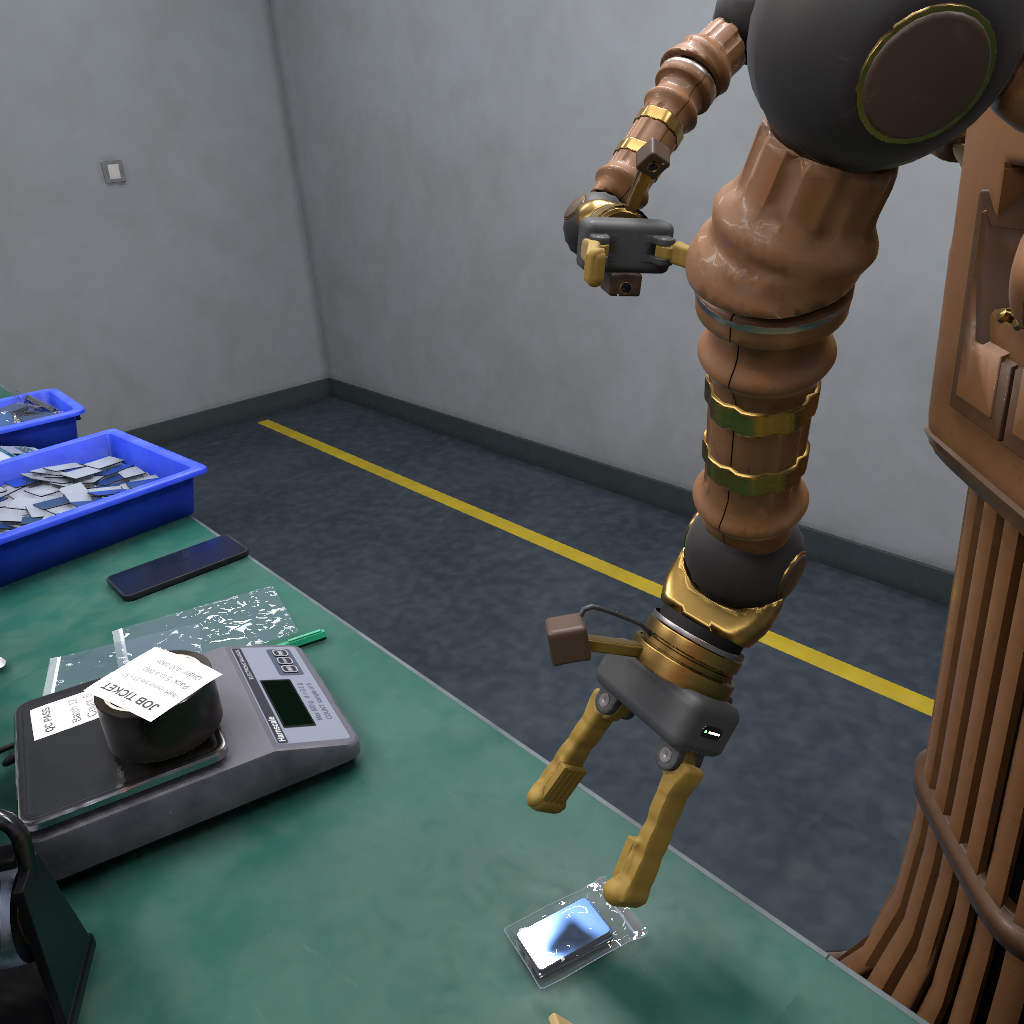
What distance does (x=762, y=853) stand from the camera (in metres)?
1.556

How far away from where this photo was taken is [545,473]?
3.315 metres

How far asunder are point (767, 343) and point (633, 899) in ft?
1.098

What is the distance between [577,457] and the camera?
3189mm

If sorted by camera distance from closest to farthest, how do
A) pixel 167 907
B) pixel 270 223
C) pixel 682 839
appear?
pixel 167 907 < pixel 682 839 < pixel 270 223

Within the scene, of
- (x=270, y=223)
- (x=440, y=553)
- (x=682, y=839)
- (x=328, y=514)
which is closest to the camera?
(x=682, y=839)

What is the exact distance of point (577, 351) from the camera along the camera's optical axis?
302.0cm

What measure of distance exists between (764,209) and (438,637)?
2.037 m

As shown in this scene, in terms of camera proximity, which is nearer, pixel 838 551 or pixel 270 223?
pixel 838 551

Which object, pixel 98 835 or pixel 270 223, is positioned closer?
pixel 98 835

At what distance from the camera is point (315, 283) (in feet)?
14.000

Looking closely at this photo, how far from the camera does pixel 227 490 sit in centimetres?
337.5

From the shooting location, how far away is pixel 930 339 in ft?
6.830

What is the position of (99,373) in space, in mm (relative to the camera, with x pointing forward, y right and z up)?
(3711, -1831, 615)

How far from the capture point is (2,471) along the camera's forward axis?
133.1 cm

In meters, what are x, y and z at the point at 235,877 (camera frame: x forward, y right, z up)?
(0.641, -0.212, -0.280)

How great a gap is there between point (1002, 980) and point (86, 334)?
12.686ft

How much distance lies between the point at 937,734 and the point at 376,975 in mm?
607

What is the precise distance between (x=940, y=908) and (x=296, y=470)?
3.049 meters

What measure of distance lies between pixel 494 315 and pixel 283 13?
176.0 cm

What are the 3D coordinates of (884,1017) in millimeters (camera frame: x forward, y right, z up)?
(510, 227, -308)

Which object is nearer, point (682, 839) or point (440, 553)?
point (682, 839)

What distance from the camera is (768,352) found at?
376 millimetres
